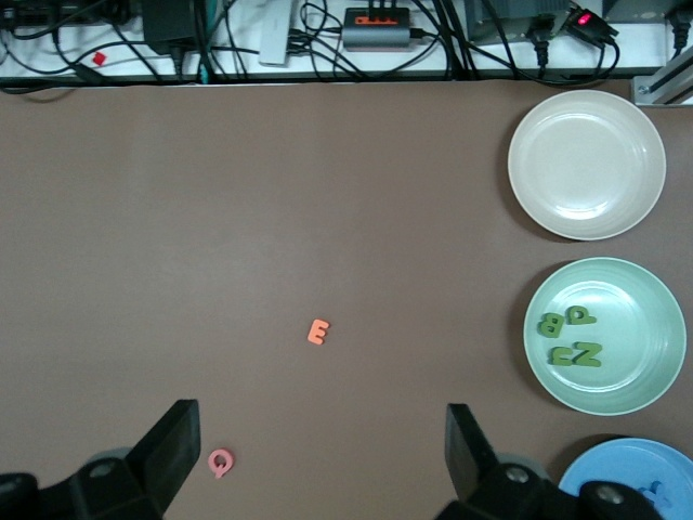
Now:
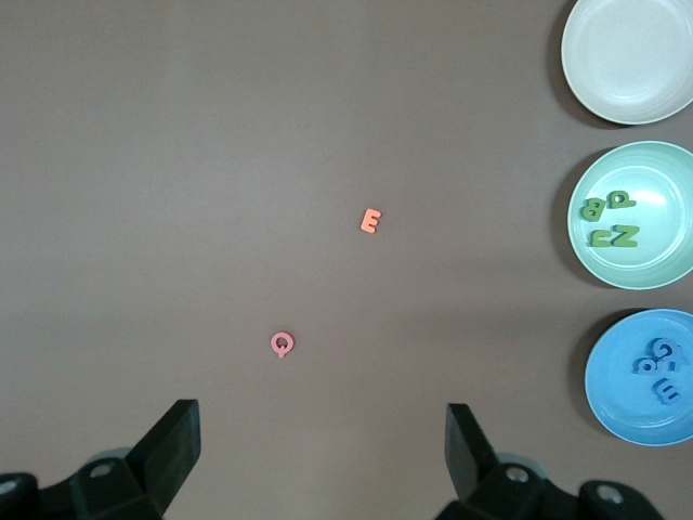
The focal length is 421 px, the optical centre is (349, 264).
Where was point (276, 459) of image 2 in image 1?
out of view
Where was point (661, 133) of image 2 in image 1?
[616, 249]
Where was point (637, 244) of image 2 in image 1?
[601, 363]
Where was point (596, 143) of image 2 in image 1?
[551, 257]
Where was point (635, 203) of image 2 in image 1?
[595, 319]
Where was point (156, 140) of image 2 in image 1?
[108, 243]
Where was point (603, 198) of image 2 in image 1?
[561, 314]
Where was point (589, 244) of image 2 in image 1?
[550, 362]
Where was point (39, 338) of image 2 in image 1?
out of view
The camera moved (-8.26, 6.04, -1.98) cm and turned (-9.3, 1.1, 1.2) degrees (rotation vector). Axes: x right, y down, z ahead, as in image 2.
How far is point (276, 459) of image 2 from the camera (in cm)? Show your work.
Match in image 1: out of view, so can't triangulate
Depth ~ 64.8 cm
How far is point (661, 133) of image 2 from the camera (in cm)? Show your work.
Match in image 1: (616, 249)
Lens distortion: small
Without the rotation = (616, 249) rotated by (9.3, -1.1, -1.2) degrees = (609, 175)
Shift in x = 609 - 661 = -52 px
Pixels from centre = 609 - 349 = 260 px
Depth = (focal length * move right - pixels from centre * move ahead) / shift = (421 * (-8.26) - 260 * (-1.98)) / (-52) = (-3477.46 - (-514.8)) / (-52) = -2962.66 / (-52) = 57.0 cm
